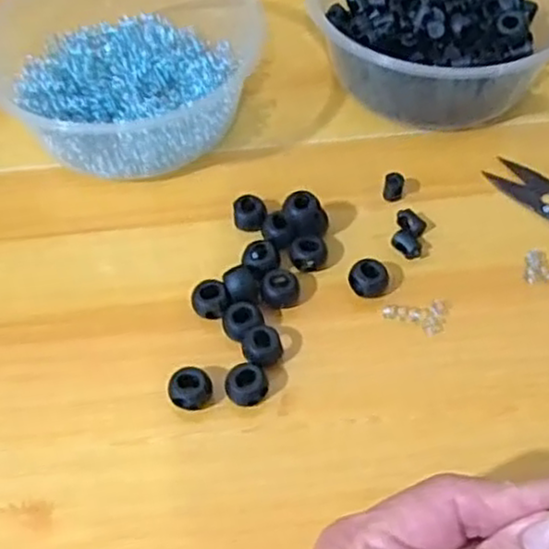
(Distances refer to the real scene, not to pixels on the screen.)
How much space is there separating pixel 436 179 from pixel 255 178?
0.303ft

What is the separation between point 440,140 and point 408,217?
0.210 ft

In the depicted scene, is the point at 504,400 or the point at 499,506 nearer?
the point at 499,506

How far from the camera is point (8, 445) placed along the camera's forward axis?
289 mm

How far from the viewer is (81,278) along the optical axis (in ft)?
1.093

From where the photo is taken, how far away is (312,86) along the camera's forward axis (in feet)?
1.346

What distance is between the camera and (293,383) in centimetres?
30.4

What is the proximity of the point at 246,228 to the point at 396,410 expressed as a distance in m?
0.113

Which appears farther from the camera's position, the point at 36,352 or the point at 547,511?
the point at 36,352

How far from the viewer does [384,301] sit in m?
0.325

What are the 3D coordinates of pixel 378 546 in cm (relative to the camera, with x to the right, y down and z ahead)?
(3.0, 7.9, 20.8)

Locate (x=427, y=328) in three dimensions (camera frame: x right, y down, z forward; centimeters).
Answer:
(6.7, 2.4, 31.7)

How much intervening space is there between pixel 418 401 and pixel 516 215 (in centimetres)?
11.3

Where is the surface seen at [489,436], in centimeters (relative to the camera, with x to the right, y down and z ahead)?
(8.5, 6.4, 28.7)

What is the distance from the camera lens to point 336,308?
32.4cm

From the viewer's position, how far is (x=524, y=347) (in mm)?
310

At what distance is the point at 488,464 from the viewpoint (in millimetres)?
280

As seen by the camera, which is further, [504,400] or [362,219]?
[362,219]

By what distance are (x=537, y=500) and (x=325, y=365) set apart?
116mm

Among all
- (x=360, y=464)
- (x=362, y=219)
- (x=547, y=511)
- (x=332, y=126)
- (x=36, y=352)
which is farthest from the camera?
(x=332, y=126)

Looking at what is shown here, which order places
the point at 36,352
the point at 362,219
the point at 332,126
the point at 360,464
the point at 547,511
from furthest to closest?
the point at 332,126 → the point at 362,219 → the point at 36,352 → the point at 360,464 → the point at 547,511

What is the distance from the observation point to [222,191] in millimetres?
363

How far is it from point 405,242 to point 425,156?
66 millimetres
